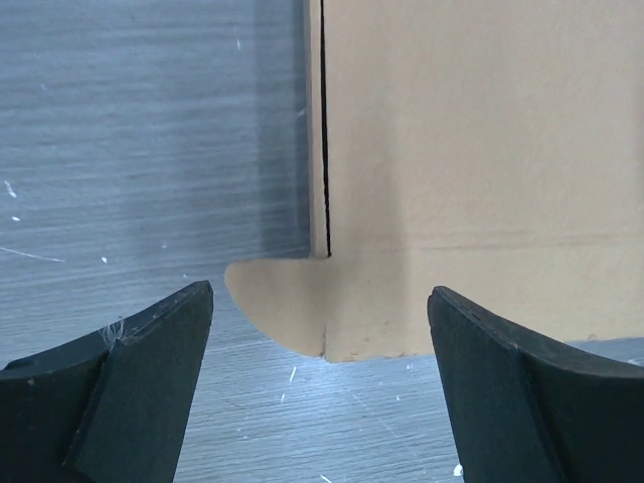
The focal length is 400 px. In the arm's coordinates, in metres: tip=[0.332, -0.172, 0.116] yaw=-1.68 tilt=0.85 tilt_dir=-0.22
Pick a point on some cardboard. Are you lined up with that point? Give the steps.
Cardboard: at (486, 126)
Spot straight below the gripper: (300, 265)
Gap right in the image: about 0.119 m
Gap up in the image: about 0.089 m
Image right, in the arm's axes = (cos(yaw), sin(yaw)) = (cos(-1.68), sin(-1.68)) = (-0.109, -0.994)
Image up, in the arm's axes = (-sin(yaw), cos(yaw)) = (0.994, -0.109)
Move = gap right * image right + gap up * image up = 0.119 * (-0.109, -0.994) + 0.089 * (0.994, -0.109) = (0.075, -0.128) m
New position = tip + move = (0.332, -0.172) + (0.075, -0.128) = (0.407, -0.300) m
Distance to move = sqrt(0.075^2 + (-0.128)^2) = 0.148 m
Lined up (within 0.02 m)? 0.148 >= 0.02, so no
